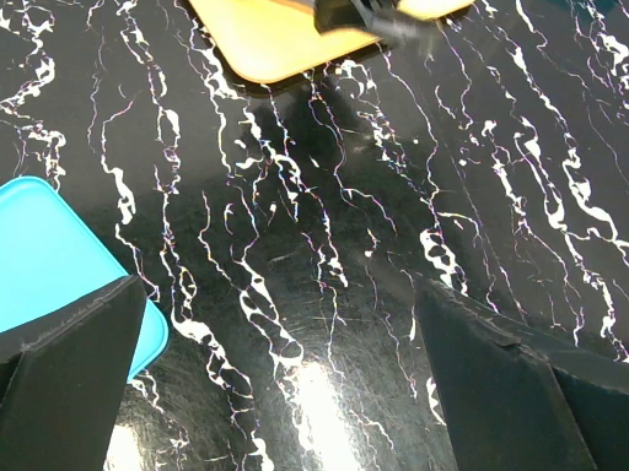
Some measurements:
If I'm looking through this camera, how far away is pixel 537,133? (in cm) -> About 49.0cm.
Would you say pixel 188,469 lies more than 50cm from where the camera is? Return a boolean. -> false
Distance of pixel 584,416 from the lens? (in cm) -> It's roughly 7.1cm from the lens.
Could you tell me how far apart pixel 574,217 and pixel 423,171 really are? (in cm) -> About 15.1cm apart.
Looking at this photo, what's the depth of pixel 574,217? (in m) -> Its depth is about 0.462m.
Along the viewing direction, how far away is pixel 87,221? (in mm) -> Close to 377mm.
